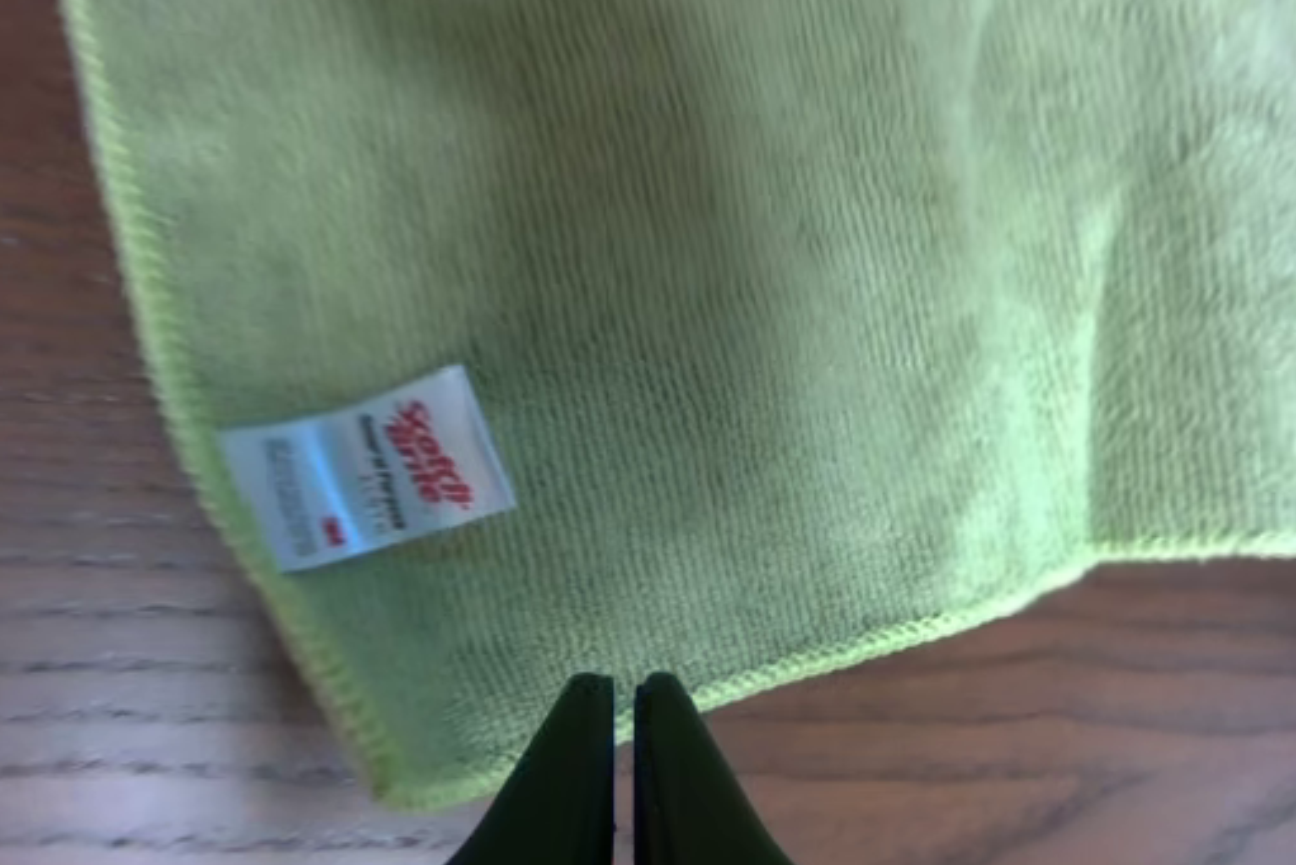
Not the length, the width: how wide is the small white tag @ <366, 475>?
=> 0.8 inches
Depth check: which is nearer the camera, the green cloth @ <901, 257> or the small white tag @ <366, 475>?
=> the small white tag
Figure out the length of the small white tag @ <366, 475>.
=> 1.3 inches
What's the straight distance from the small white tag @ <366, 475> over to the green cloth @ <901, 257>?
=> 3.8 inches
